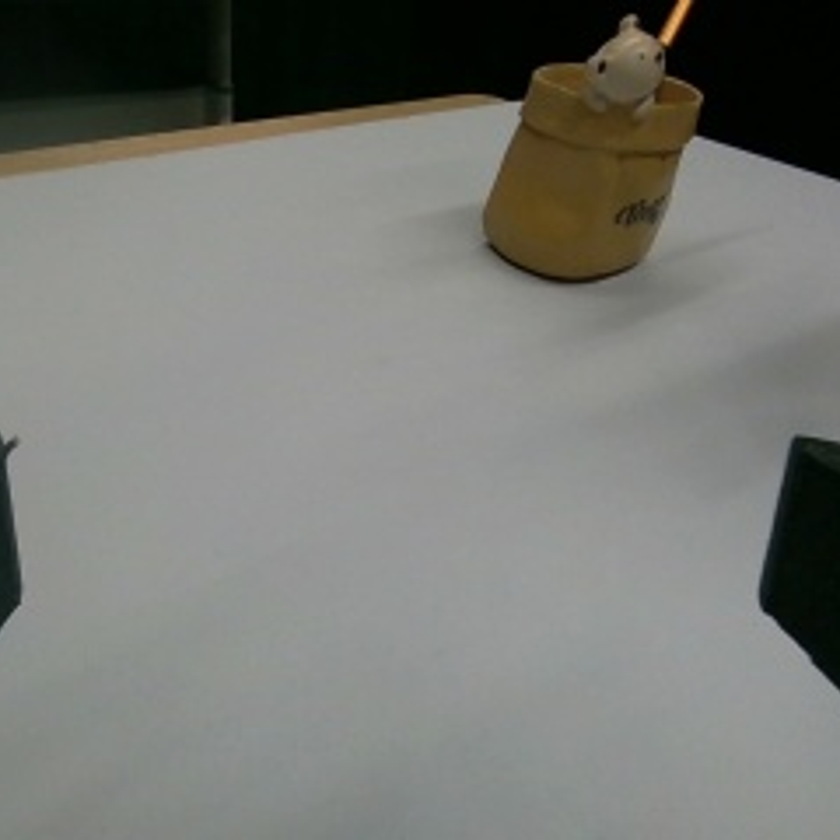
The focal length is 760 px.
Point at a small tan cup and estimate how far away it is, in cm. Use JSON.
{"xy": [582, 190], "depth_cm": 32.2}
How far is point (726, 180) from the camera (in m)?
0.490
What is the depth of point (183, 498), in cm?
21.6
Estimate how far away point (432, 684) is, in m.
0.174
